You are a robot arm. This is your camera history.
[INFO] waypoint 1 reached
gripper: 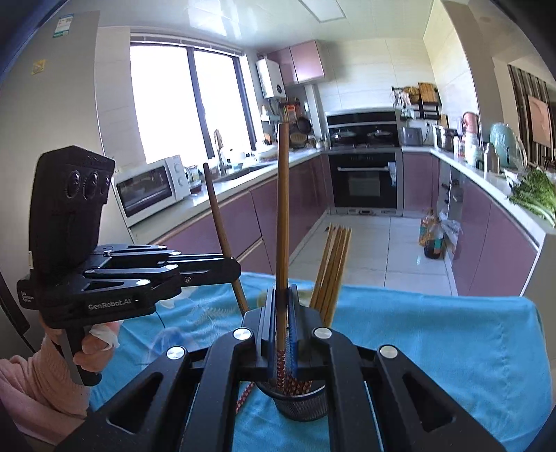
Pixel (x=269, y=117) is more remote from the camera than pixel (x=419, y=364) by 1.9 metres.
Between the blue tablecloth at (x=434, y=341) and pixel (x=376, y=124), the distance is 2.5 metres.
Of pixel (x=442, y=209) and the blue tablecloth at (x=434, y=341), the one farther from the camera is pixel (x=442, y=209).
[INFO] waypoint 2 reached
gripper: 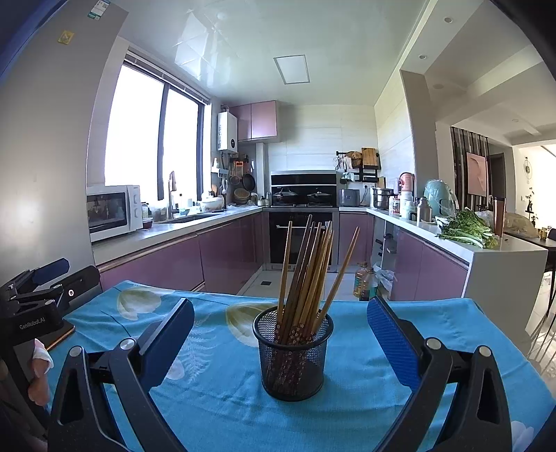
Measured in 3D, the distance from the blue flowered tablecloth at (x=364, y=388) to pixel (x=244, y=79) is 2.6 metres.
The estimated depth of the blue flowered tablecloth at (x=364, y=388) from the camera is 0.2 metres.
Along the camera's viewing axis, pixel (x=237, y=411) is 0.2 metres out.
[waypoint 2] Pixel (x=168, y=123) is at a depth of 1.7 metres.
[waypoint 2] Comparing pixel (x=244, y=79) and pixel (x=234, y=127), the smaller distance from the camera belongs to pixel (x=244, y=79).
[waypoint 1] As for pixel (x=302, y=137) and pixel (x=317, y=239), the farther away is pixel (x=302, y=137).
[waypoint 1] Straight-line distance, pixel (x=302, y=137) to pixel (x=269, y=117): 0.6 metres.
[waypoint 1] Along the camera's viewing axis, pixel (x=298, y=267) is 1.7 metres out.
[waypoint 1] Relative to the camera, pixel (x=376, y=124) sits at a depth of 2.0 metres.
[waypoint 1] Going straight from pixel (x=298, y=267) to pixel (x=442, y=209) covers 1.4 metres.
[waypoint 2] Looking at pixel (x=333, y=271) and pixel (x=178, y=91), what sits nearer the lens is pixel (x=178, y=91).
